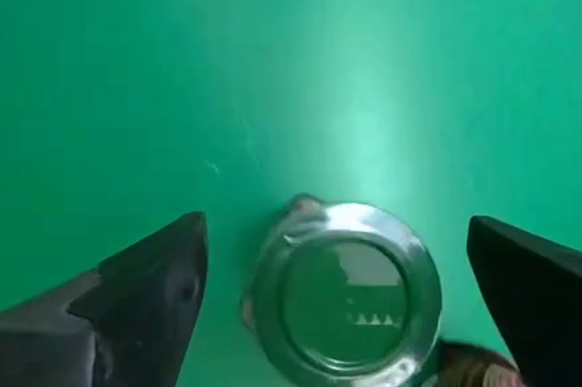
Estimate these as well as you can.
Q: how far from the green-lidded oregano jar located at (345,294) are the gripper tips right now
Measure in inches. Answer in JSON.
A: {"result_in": 0.7}
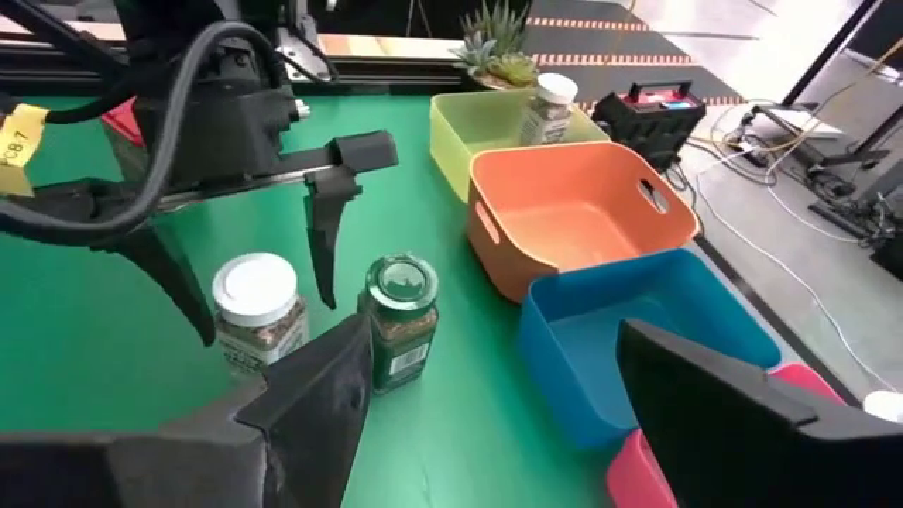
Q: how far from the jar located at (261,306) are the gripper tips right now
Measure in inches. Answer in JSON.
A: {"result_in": 7.1}
